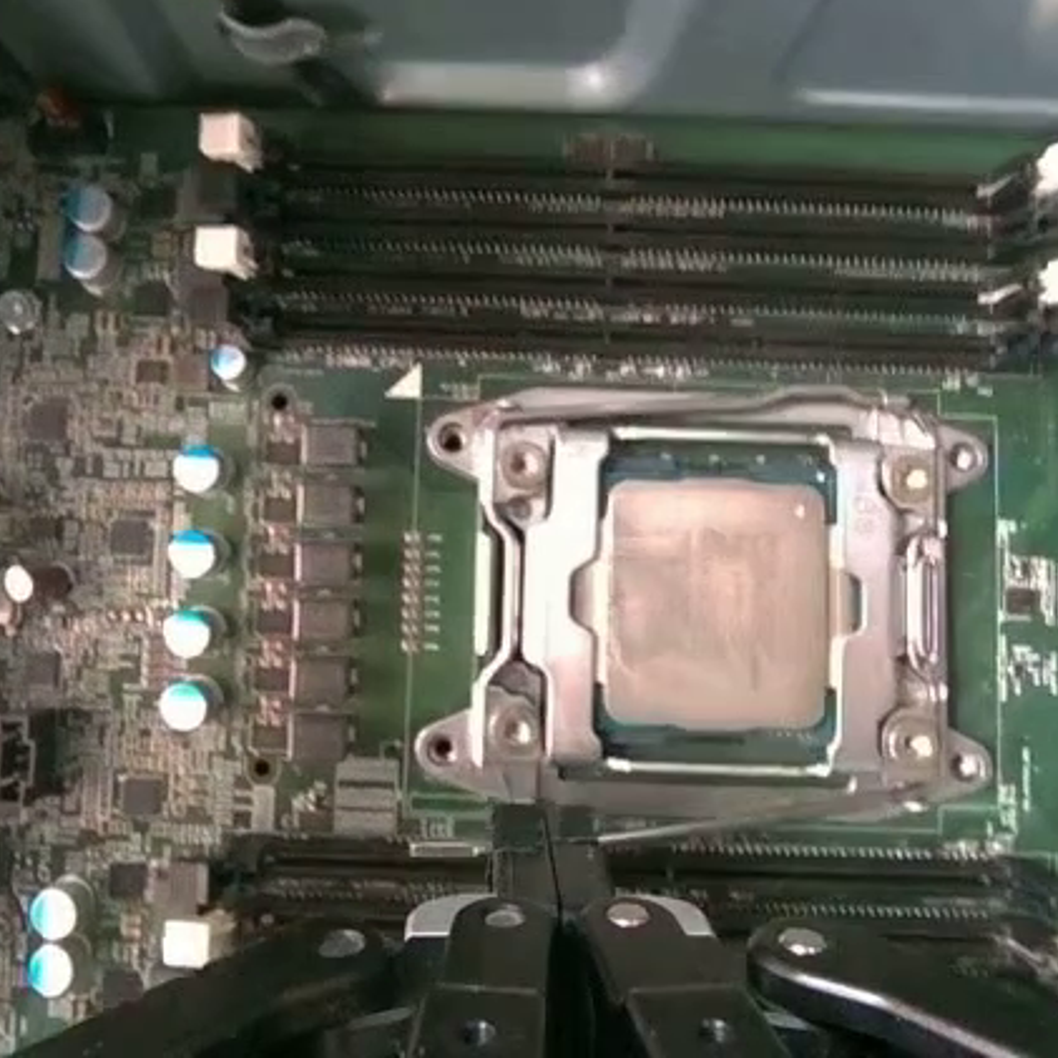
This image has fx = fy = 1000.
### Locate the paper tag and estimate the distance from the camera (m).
Paper tag not found

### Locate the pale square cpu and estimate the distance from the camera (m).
717,596, 0.173 metres

